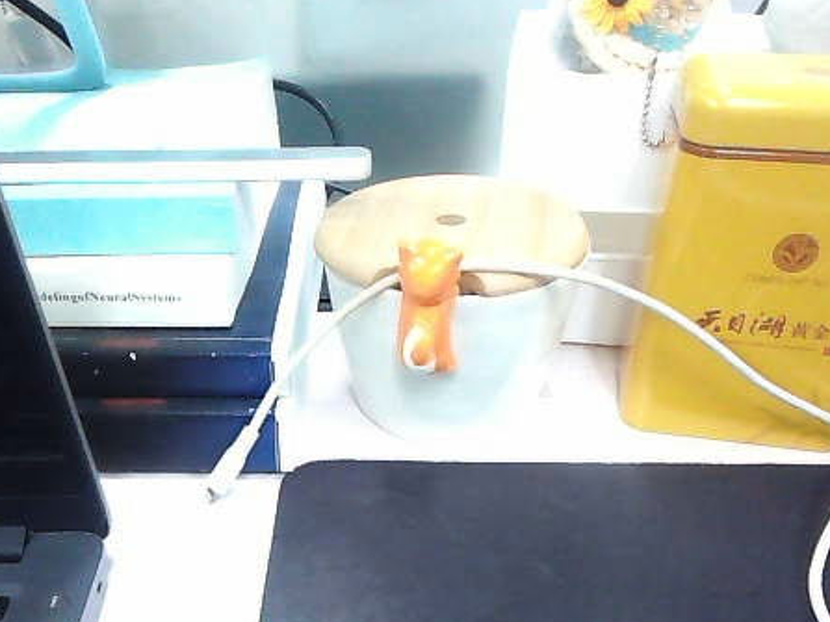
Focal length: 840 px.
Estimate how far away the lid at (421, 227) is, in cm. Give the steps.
Physical size ≈ 10.4 cm
Endpoints: (317, 237), (578, 214)
Size in pixels = √((578 - 317)² + (237 - 214)²) = 262 px
Depth = focal length · physical size / size in pixels = 840 · 10.4 / 262 = 33.3 cm
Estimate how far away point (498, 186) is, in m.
0.355
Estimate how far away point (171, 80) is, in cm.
43.6
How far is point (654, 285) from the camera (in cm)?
32.1
